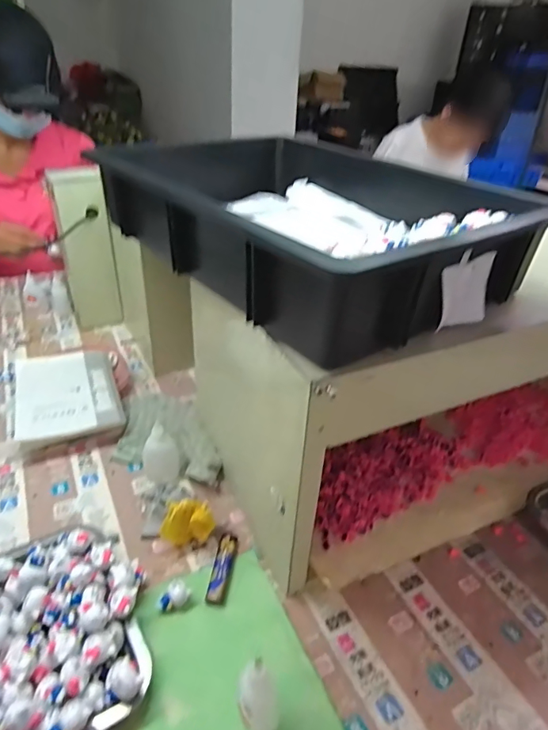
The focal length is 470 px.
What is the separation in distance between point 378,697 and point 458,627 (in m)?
0.113

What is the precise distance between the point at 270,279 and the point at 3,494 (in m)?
0.479

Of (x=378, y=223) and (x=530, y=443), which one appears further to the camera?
(x=530, y=443)

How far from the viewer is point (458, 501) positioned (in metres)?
0.595

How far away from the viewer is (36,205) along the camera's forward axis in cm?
125.6

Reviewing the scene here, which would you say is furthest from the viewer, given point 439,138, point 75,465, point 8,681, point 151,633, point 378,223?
point 439,138

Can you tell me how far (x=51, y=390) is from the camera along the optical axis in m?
0.718

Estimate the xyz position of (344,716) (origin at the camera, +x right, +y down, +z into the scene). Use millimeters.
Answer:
(61, 304, 407)

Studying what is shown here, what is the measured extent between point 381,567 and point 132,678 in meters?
0.275

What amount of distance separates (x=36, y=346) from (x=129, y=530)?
49.0 cm

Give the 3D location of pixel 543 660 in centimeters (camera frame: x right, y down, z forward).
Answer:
(26.2, 28.7, 45.6)

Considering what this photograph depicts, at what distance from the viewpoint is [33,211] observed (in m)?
1.260

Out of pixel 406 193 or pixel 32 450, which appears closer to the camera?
pixel 32 450

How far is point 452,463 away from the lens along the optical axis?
65.3cm

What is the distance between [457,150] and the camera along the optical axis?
5.122 ft

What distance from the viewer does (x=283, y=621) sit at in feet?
1.558

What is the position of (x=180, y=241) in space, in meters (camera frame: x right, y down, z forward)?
(-0.088, -0.116, 0.443)

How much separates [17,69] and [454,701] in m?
1.414

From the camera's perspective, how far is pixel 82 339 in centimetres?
92.0

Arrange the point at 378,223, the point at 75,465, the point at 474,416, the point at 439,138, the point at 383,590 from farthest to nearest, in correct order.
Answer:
1. the point at 439,138
2. the point at 474,416
3. the point at 75,465
4. the point at 378,223
5. the point at 383,590

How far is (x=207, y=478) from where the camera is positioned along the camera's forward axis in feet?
1.943

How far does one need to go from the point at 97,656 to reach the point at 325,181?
2.279ft
